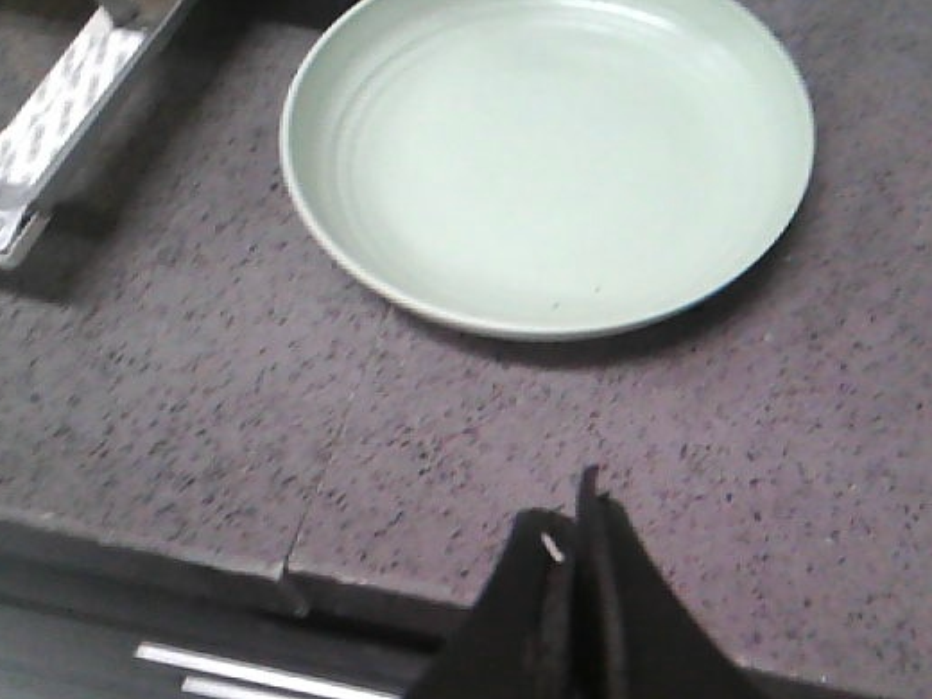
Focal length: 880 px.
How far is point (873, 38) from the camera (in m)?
0.407
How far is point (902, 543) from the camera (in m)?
0.273
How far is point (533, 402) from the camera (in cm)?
29.8
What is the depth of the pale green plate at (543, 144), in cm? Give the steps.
Real size ≈ 19.6 cm
Edges: (282, 143), (812, 143)
Size in pixels = 812 − 282 = 530 px
Depth = focal length × real size / size in pixels = 880 × 19.6 / 530 = 32.5 cm
